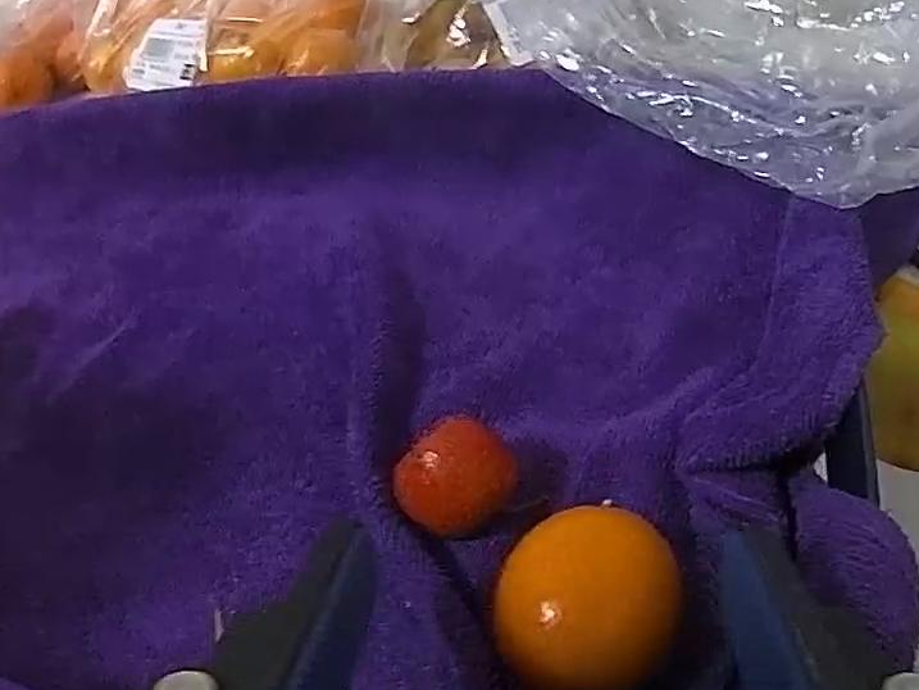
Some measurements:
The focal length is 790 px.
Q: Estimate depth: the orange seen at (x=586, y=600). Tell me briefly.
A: I'd estimate 11.7 cm.
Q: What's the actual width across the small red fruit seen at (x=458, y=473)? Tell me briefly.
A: 2.3 cm wide.
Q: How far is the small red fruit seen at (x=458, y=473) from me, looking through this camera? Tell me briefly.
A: I'd estimate 14.4 cm.
